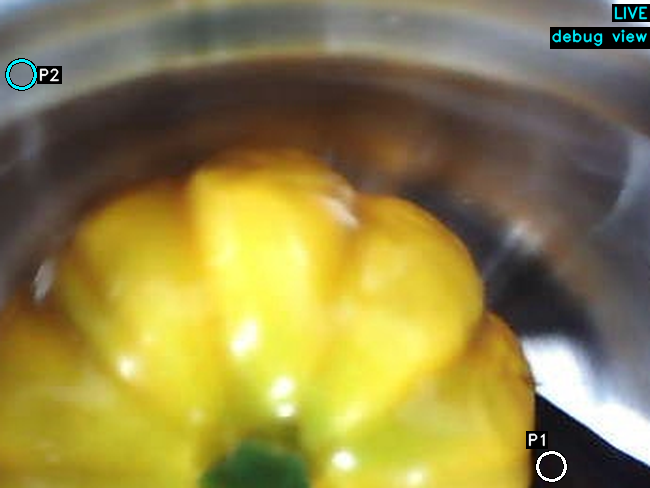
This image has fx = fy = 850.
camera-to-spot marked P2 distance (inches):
4.3
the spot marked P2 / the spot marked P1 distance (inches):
3.3
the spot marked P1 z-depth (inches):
4.2
